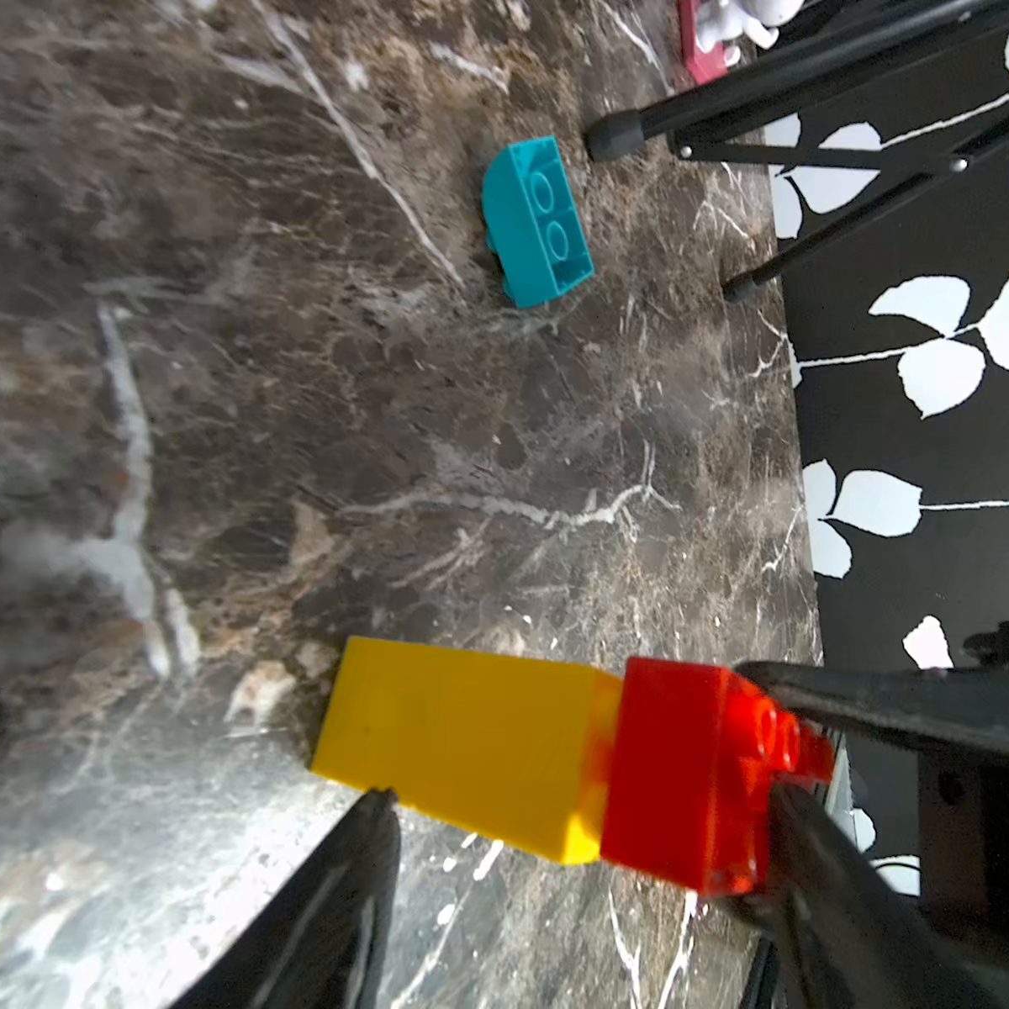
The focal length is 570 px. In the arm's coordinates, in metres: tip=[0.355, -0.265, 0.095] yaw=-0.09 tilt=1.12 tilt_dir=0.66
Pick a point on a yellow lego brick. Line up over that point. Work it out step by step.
Yellow lego brick: at (471, 730)
Going straight down, the gripper lands at: (515, 796)
Error right in the picture ~ 0.004 m
Error up in the picture ~ 0.008 m
Picture right, in the arm's axes = (cos(yaw), sin(yaw)) = (cos(-0.09), sin(-0.09)) = (0.996, -0.090)
Picture up, in the arm's axes = (-sin(yaw), cos(yaw)) = (0.090, 0.996)
Move = error right * picture right + error up * picture up = 0.004 * (0.996, -0.090) + 0.008 * (0.090, 0.996) = (0.005, 0.008) m
Goal = tip + move = (0.355, -0.265) + (0.005, 0.008) = (0.360, -0.257) m
Length of the move = sqrt(0.005**2 + 0.008**2) = 0.009 m
Lined up before the move (within 0.02 m)? 0.009 < 0.02, so yes
